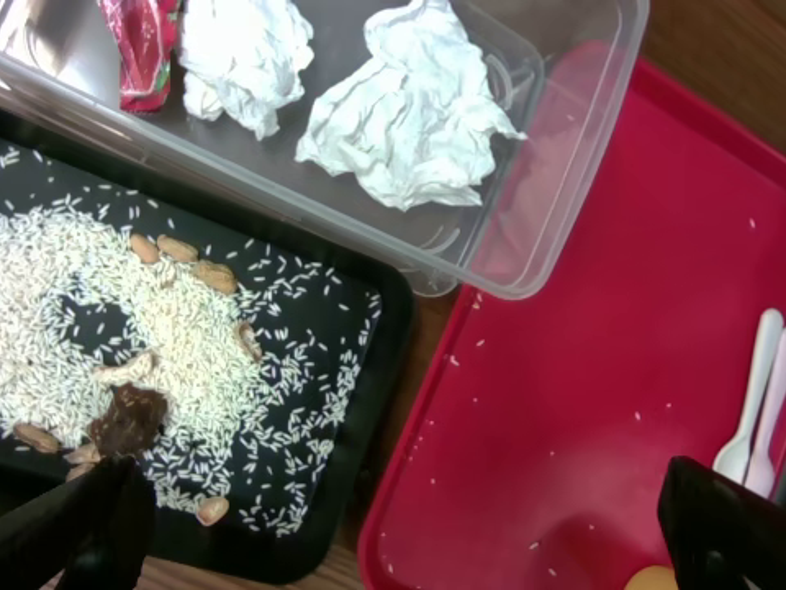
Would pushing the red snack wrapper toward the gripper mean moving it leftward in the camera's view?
No.

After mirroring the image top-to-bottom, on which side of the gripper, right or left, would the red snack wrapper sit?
Left.

